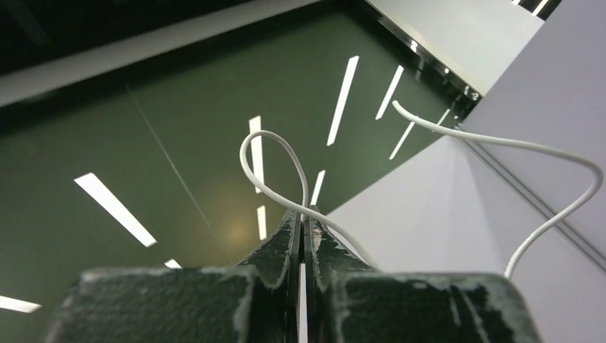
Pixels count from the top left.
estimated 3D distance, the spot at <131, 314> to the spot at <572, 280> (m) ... 1.091
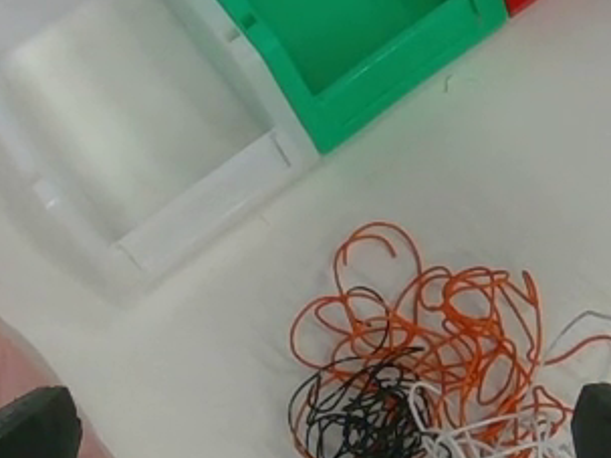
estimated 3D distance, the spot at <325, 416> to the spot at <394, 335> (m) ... 0.054
